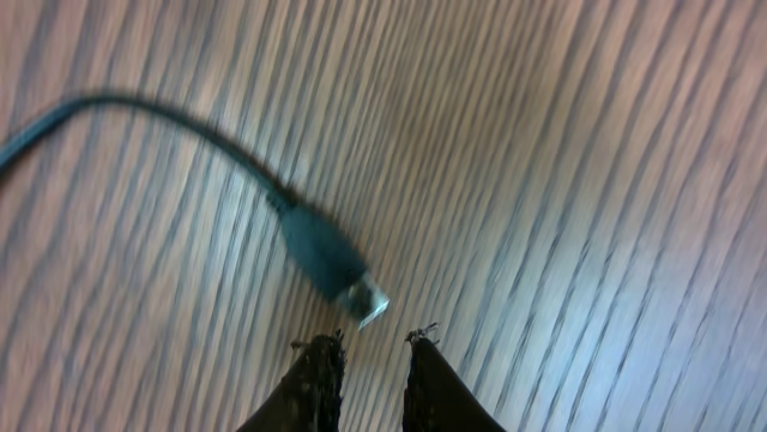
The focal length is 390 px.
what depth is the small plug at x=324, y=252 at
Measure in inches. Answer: The small plug at x=324, y=252 lies at roughly 4.7 inches from the camera.
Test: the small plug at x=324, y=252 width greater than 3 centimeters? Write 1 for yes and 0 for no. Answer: 0
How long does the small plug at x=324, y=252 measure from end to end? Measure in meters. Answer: A ruler laid along the small plug at x=324, y=252 would read about 0.045 meters.
